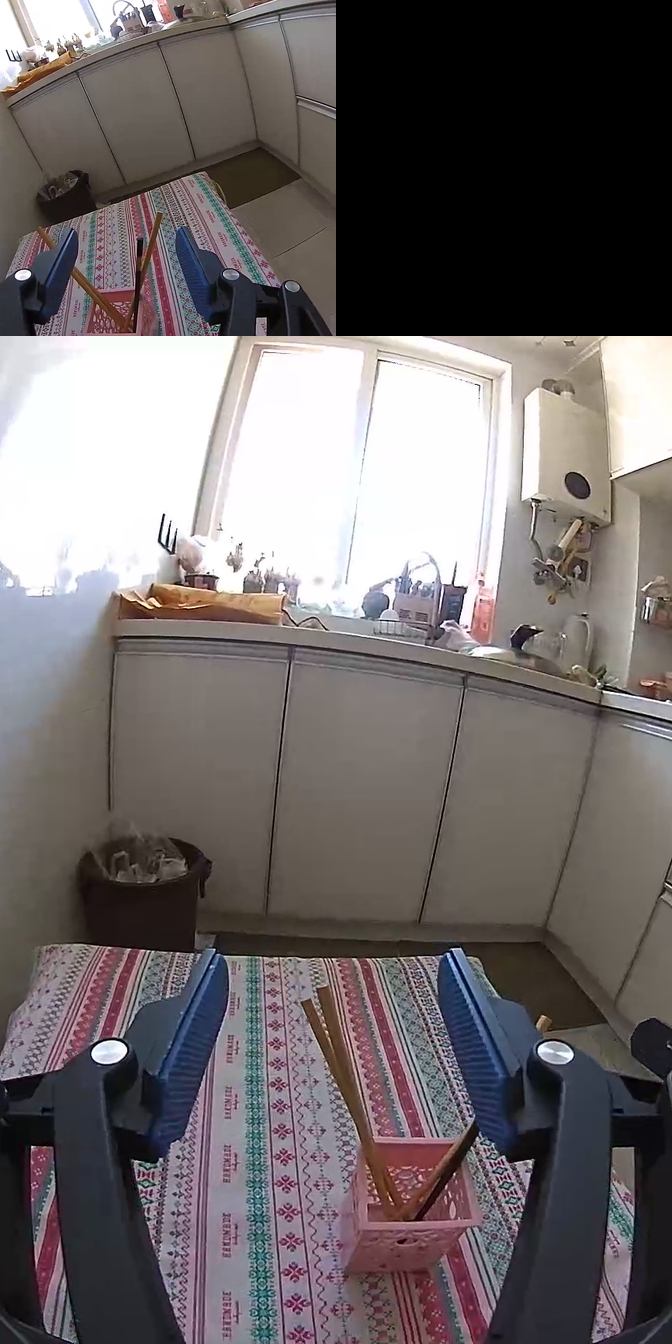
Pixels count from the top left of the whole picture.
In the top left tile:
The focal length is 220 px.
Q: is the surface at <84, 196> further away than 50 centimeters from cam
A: Yep
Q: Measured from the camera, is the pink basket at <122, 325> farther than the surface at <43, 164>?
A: Nope
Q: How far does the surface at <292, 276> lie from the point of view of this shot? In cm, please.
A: 57 centimeters
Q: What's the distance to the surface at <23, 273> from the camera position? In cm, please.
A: 6 centimeters
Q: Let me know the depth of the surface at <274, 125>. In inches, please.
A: 40 inches
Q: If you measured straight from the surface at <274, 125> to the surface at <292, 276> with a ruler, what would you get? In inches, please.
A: 28 inches
